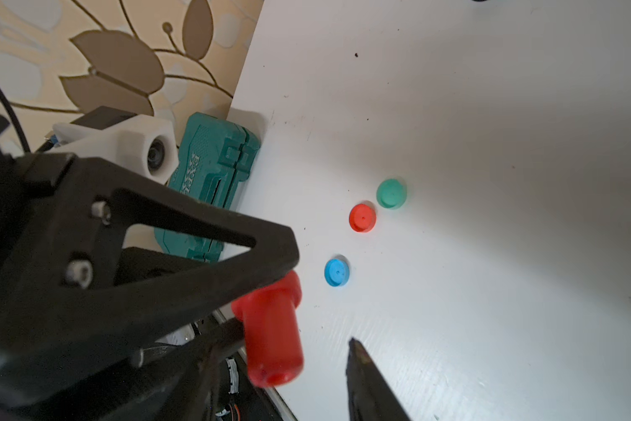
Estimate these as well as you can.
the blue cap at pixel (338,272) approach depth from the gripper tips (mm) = 159
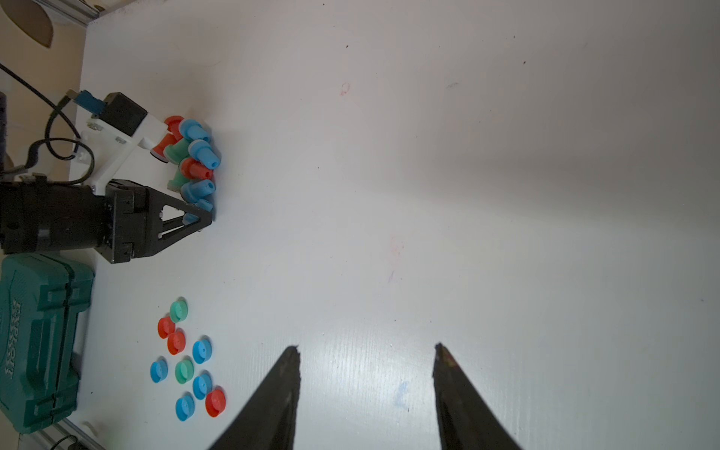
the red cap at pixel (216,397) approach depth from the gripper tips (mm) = 121
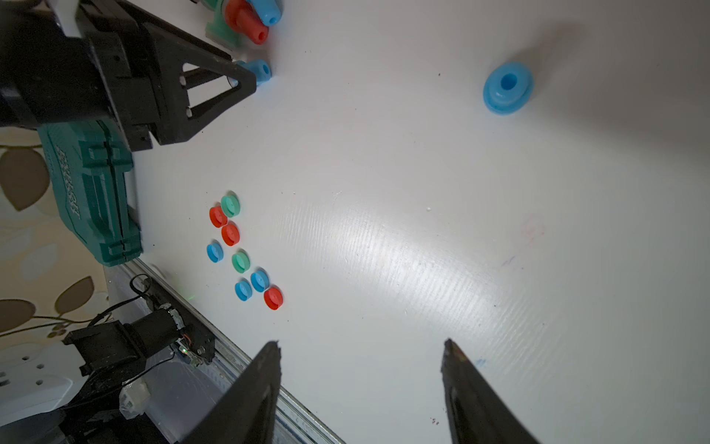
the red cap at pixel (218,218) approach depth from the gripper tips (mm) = 225
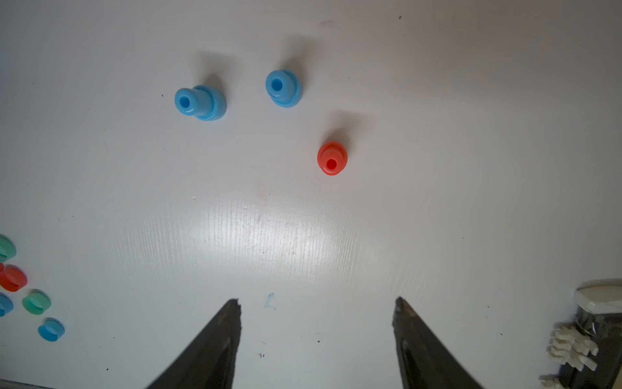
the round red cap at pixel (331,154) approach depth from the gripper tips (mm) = 101
